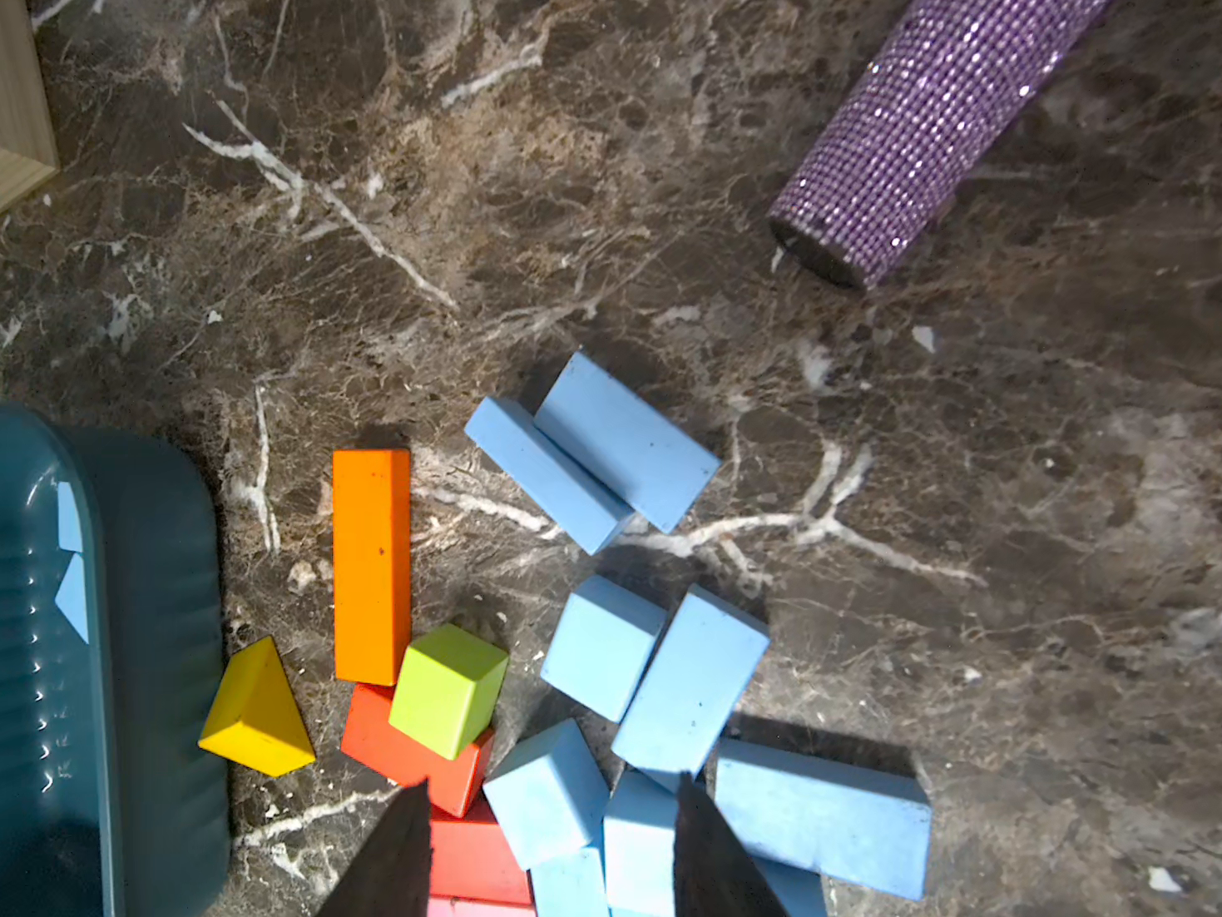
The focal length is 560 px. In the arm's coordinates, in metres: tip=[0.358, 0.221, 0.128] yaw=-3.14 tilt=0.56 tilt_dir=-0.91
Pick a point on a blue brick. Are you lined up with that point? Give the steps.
Blue brick: pixel (612, 625)
Where the gripper would land: (648, 656)
Gap right in the picture ≈ -0.011 m
Gap up in the picture ≈ 0.008 m
Picture right, in the arm's axes = (cos(yaw), sin(yaw)) = (cos(-3.14), sin(-3.14)) = (-1.000, -0.002)
Picture up, in the arm's axes = (-sin(yaw), cos(yaw)) = (0.002, -1.000)
Move = gap right × picture right + gap up × picture up = -0.011 × (-1.000, -0.002) + 0.008 × (0.002, -1.000) = (0.011, -0.008) m
New position = tip + move = (0.358, 0.221) + (0.011, -0.008) = (0.369, 0.213) m
Distance to move = √(0.011² + (-0.008)²) = 0.014 m
Lined up (within 0.02 m)? 0.014 < 0.02, so yes
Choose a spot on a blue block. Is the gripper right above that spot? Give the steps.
Blue block: pixel (606, 427)
Where the gripper would land: (648, 656)
Gap right in the picture ≈ -0.017 m
Gap up in the picture ≈ 0.067 m
Picture right, in the arm's axes = (cos(yaw), sin(yaw)) = (cos(-3.14), sin(-3.14)) = (-1.000, -0.002)
Picture up, in the arm's axes = (-sin(yaw), cos(yaw)) = (0.002, -1.000)
Move = gap right × picture right + gap up × picture up = -0.017 × (-1.000, -0.002) + 0.067 × (0.002, -1.000) = (0.017, -0.067) m
New position = tip + move = (0.358, 0.221) + (0.017, -0.067) = (0.375, 0.154) m
Distance to move = √(0.017² + (-0.067)²) = 0.069 m
Lined up (within 0.02 m)? 0.069 ≥ 0.02, so no
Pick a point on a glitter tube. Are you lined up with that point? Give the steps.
Glitter tube: pixel (983, 35)
Where the gripper would land: (648, 656)
Gap right in the picture ≈ 0.080 m
Gap up in the picture ≈ 0.150 m
Picture right, in the arm's axes = (cos(yaw), sin(yaw)) = (cos(-3.14), sin(-3.14)) = (-1.000, -0.002)
Picture up, in the arm's axes = (-sin(yaw), cos(yaw)) = (0.002, -1.000)
Move = gap right × picture right + gap up × picture up = 0.080 × (-1.000, -0.002) + 0.150 × (0.002, -1.000) = (-0.080, -0.150) m
New position = tip + move = (0.358, 0.221) + (-0.080, -0.150) = (0.278, 0.071) m
Distance to move = √((-0.080)² + (-0.150)²) = 0.170 m
Lined up (within 0.02 m)? 0.170 ≥ 0.02, so no
